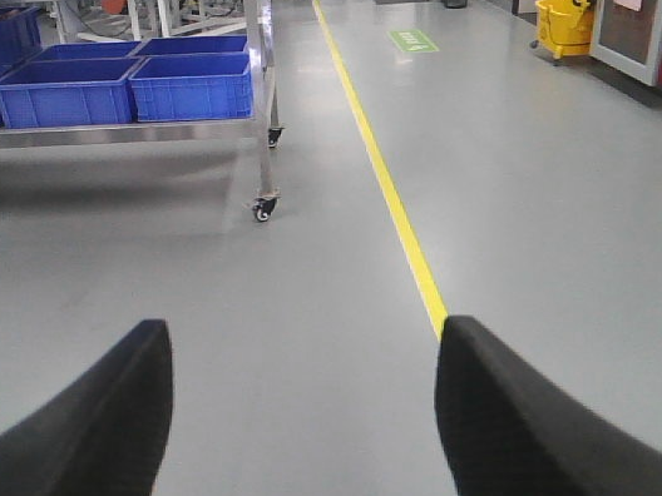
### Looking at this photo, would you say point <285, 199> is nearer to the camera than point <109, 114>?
Nope.

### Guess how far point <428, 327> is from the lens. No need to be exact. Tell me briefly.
From where the picture was taken, point <428, 327> is about 6 feet away.

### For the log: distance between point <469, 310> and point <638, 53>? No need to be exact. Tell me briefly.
Point <638, 53> lies at a distance from point <469, 310> of about 7 feet.

